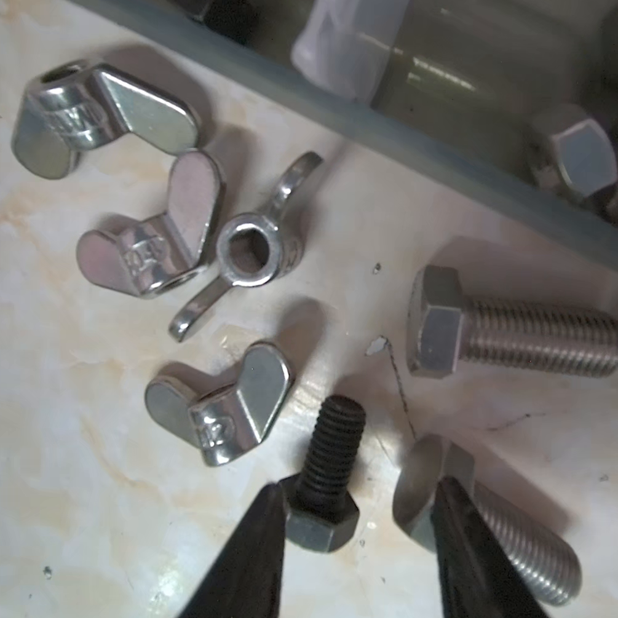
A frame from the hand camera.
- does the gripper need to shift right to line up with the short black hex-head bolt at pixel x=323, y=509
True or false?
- False.
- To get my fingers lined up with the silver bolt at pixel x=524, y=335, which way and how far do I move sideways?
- 1.5 inches right.
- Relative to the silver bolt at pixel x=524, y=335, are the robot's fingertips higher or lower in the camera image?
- Lower.
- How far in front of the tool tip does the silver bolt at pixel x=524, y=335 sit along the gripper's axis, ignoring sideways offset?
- 0.8 inches.
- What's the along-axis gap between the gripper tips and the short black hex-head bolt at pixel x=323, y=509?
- 0.5 inches.
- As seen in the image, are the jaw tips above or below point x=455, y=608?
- Above.
